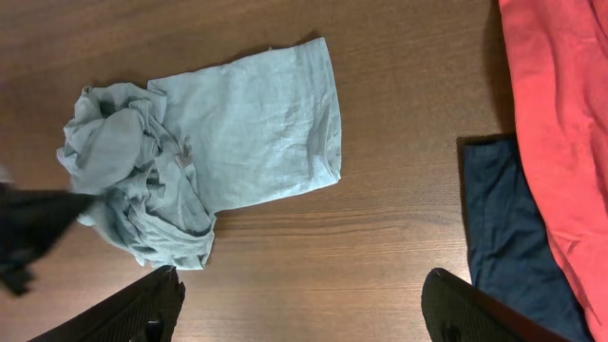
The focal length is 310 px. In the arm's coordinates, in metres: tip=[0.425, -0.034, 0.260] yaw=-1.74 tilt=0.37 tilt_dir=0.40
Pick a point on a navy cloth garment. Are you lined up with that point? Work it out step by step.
Navy cloth garment: pixel (516, 272)
Going straight down, the gripper lands at: (350, 173)
Gap right in the image ≈ 0.175 m
Gap up in the image ≈ -0.096 m
Image right, in the arm's axes = (cos(yaw), sin(yaw)) = (cos(-1.74), sin(-1.74)) = (-0.168, -0.986)
Image up, in the arm's axes = (-sin(yaw), cos(yaw)) = (0.986, -0.168)
Move = gap right * image right + gap up * image up = 0.175 * (-0.168, -0.986) + (-0.096) * (0.986, -0.168) = (-0.124, -0.156) m
Target = tip + move = (0.425, -0.034) + (-0.124, -0.156) = (0.301, -0.190) m
Length of the move = sqrt((-0.124)^2 + (-0.156)^2) = 0.199 m
Lined up (within 0.02 m)? 0.199 >= 0.02, so no
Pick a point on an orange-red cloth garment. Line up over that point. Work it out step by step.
Orange-red cloth garment: pixel (556, 41)
Going straight down, the gripper lands at: (350, 173)
Gap right in the image ≈ 0.174 m
Gap up in the image ≈ 0.125 m
Image right, in the arm's axes = (cos(yaw), sin(yaw)) = (cos(-1.74), sin(-1.74)) = (-0.168, -0.986)
Image up, in the arm's axes = (-sin(yaw), cos(yaw)) = (0.986, -0.168)
Move = gap right * image right + gap up * image up = 0.174 * (-0.168, -0.986) + 0.125 * (0.986, -0.168) = (0.094, -0.193) m
Target = tip + move = (0.425, -0.034) + (0.094, -0.193) = (0.519, -0.227) m
Length of the move = sqrt(0.094^2 + (-0.193)^2) = 0.215 m
Already lined up (within 0.02 m)? 0.215 >= 0.02, so no
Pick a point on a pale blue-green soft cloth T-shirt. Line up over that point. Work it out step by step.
Pale blue-green soft cloth T-shirt: pixel (199, 146)
Going straight down, the gripper lands at: (350, 173)
Gap right in the image ≈ -0.188 m
Gap up in the image ≈ 0.028 m
Image right, in the arm's axes = (cos(yaw), sin(yaw)) = (cos(-1.74), sin(-1.74)) = (-0.168, -0.986)
Image up, in the arm's axes = (-sin(yaw), cos(yaw)) = (0.986, -0.168)
Move = gap right * image right + gap up * image up = -0.188 * (-0.168, -0.986) + 0.028 * (0.986, -0.168) = (0.059, 0.181) m
Target = tip + move = (0.425, -0.034) + (0.059, 0.181) = (0.484, 0.147) m
Length of the move = sqrt(0.059^2 + 0.181^2) = 0.190 m
Already lined up (within 0.02 m)? 0.190 >= 0.02, so no
